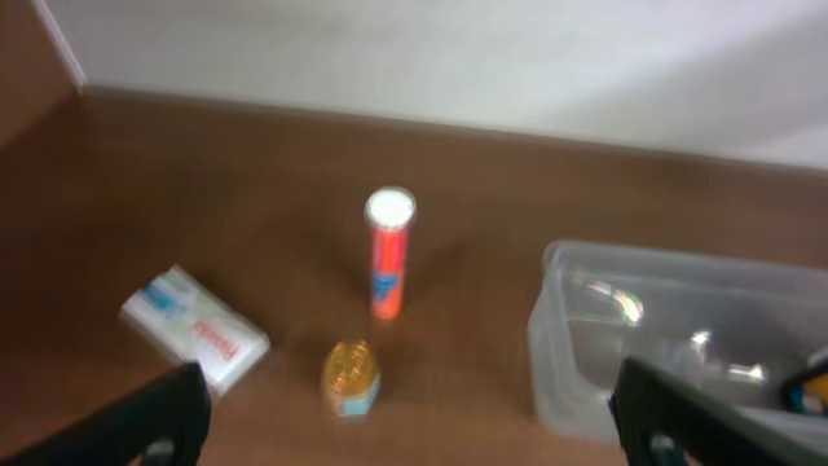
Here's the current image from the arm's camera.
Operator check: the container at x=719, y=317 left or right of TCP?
right

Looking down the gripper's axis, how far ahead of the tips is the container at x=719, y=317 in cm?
24.4

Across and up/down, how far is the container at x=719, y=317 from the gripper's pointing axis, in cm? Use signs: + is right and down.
[28.4, 16.9]

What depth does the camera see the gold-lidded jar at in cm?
31.0

